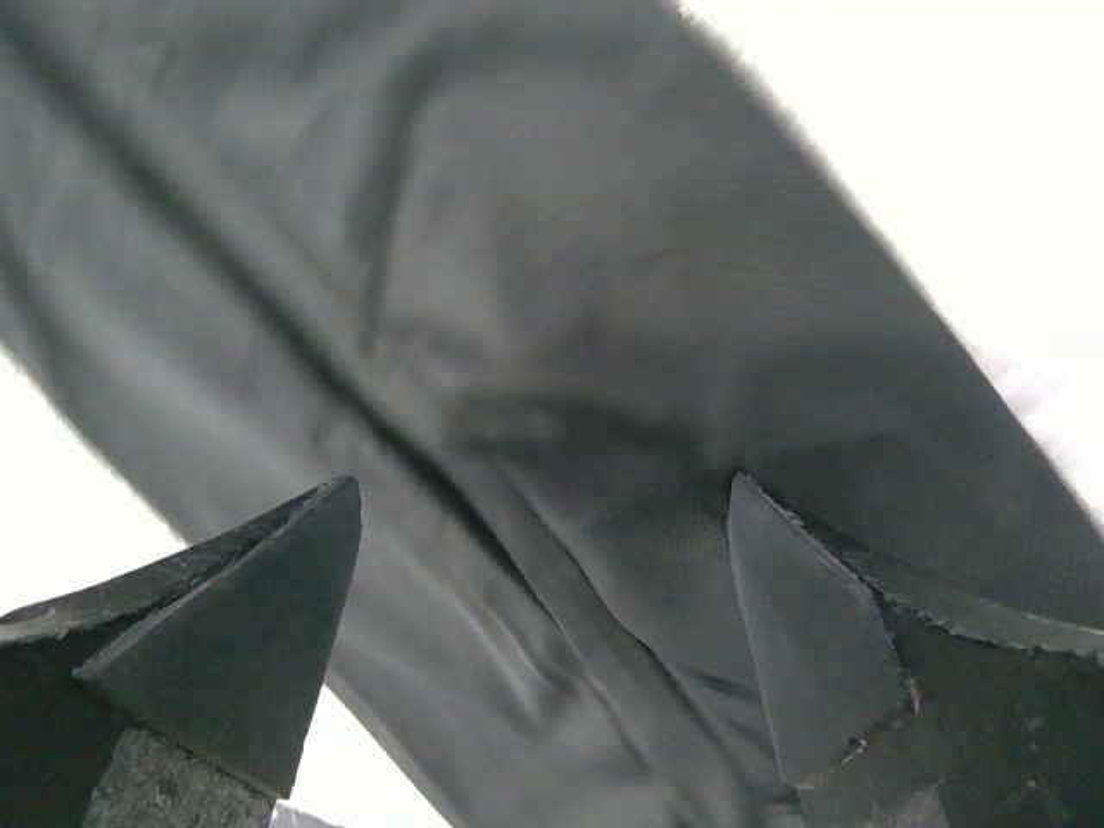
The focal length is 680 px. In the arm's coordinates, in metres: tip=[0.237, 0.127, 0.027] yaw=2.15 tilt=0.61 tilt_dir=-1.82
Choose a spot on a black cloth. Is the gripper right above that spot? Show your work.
Black cloth: pixel (495, 259)
Spot straight below the gripper: (575, 459)
Error right in the picture: about -0.020 m
Error up in the picture: about 0.046 m
Picture right, in the arm's axes = (cos(yaw), sin(yaw)) = (cos(2.15), sin(2.15)) = (-0.547, 0.837)
Picture up, in the arm's axes = (-sin(yaw), cos(yaw)) = (-0.837, -0.547)
Move = error right * picture right + error up * picture up = -0.020 * (-0.547, 0.837) + 0.046 * (-0.837, -0.547) = (-0.028, -0.042) m
Target = tip + move = (0.237, 0.127) + (-0.028, -0.042) = (0.209, 0.085) m
Distance to move = sqrt((-0.028)^2 + (-0.042)^2) = 0.050 m
Lined up (within 0.02 m)? 0.050 >= 0.02, so no
